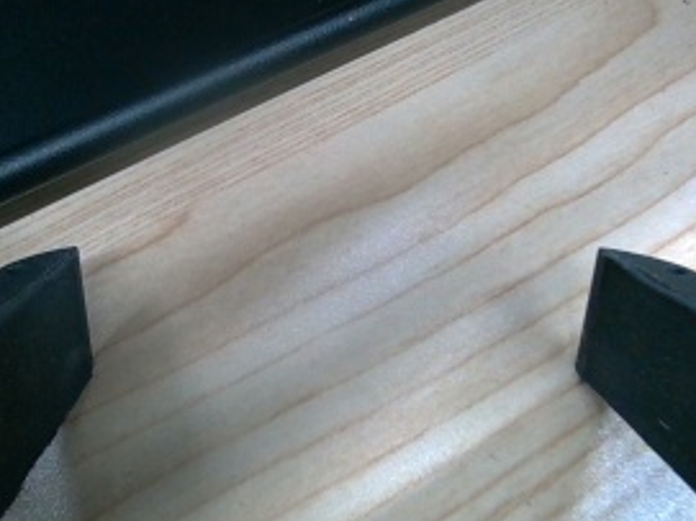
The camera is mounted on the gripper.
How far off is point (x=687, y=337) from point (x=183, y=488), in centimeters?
Roughly 7.6 cm
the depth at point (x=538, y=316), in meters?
Roughly 0.112 m
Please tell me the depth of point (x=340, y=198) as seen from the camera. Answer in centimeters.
Roughly 11.8 cm
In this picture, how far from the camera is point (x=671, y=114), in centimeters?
Roughly 14.0 cm
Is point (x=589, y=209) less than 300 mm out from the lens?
Yes
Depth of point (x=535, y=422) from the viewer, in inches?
Roughly 4.1 in
